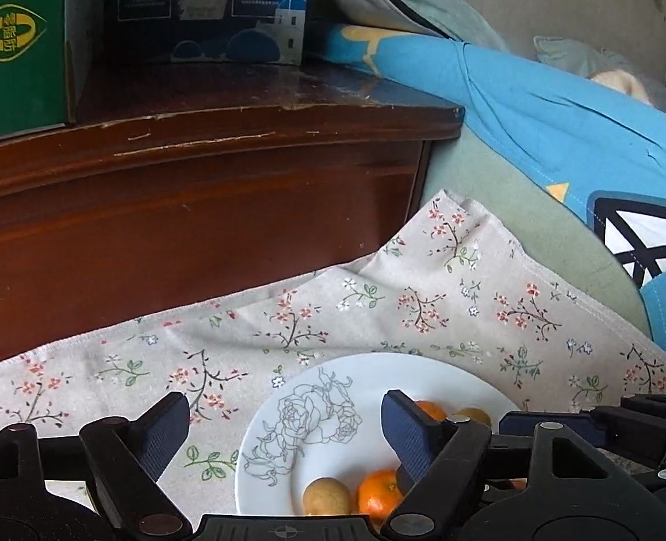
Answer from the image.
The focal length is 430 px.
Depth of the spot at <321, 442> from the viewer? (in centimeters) Maybe 24.6 centimeters.
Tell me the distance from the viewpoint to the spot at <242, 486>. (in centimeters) The camera is 20.1 centimeters from the spot at <242, 486>.
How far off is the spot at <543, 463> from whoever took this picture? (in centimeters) About 7.5 centimeters from the camera.
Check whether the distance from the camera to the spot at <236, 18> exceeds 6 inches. yes
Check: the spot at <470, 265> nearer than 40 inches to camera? yes
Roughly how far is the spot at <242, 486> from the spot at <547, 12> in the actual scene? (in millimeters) Estimated: 1168 millimeters.
